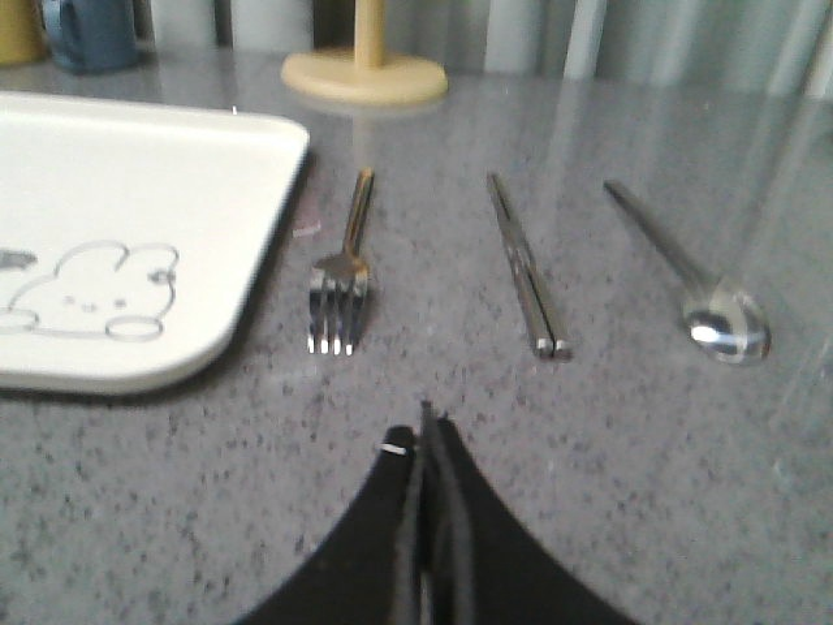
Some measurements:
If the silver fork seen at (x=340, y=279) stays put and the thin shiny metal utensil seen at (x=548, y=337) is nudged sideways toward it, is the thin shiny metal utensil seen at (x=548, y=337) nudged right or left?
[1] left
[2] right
[1] left
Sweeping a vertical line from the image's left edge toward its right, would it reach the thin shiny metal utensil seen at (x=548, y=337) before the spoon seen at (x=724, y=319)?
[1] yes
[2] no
[1] yes
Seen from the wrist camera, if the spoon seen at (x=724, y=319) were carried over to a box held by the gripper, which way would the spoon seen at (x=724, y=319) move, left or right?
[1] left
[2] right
[1] left
